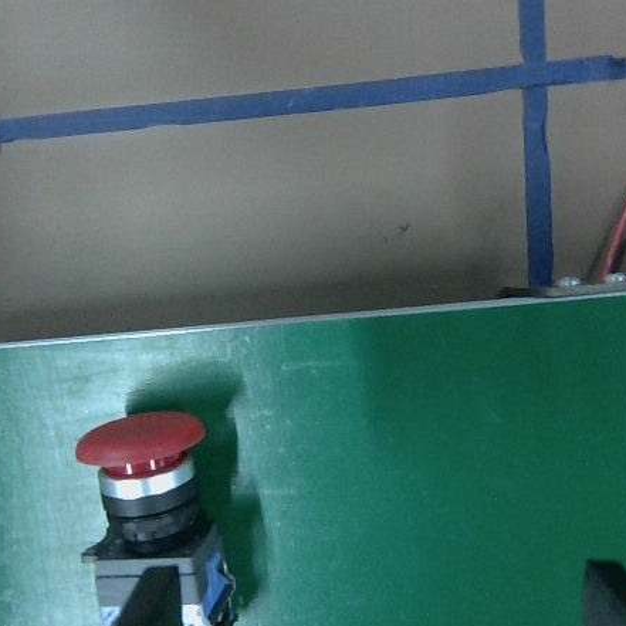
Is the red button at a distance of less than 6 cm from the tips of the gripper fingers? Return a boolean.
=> false
